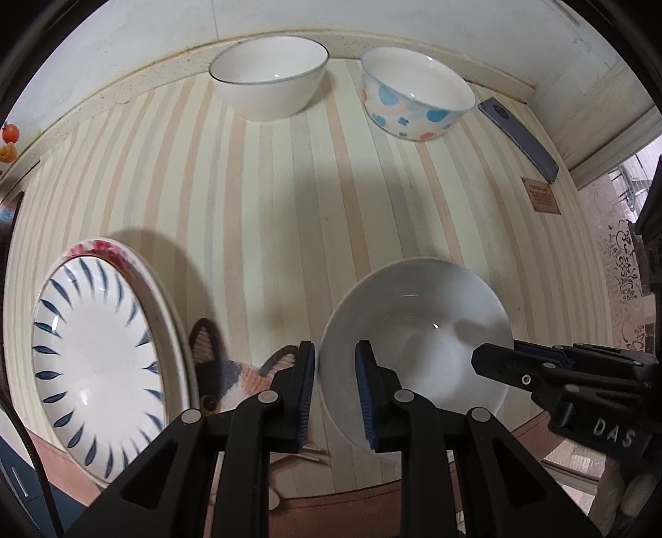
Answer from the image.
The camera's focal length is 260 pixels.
<question>Tell me the distance between the camera and the spot at (x=244, y=420). Give it in cm.</question>
<answer>6.5 cm</answer>
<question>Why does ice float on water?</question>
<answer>Ice floats because it is less dense than liquid water.</answer>
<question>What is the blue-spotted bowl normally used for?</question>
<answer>Holding food</answer>
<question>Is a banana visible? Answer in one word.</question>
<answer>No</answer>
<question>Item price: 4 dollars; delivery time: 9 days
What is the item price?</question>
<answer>4 dollars</answer>
<question>what depth is the plain white bowl at (x=269, y=77) at
Give it in cm.</question>
<answer>22.1 cm</answer>
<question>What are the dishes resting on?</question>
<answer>A striped tabletop</answer>
